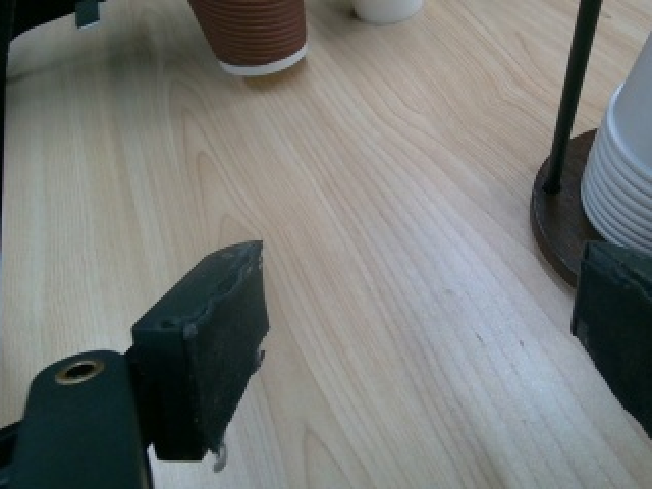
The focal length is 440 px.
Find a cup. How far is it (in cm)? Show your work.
Position in the image: (253, 29)
Edges: (206, 38), (304, 38)
Apparent size = 304 − 206 = 98 px
Physical size ≈ 6.1 cm
Distance from the camera = focal length × physical size / apparent size = 440 × 6.1 / 98 = 27.4 cm
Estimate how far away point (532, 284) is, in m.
0.199
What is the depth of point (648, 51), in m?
0.145
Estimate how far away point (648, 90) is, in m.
0.145
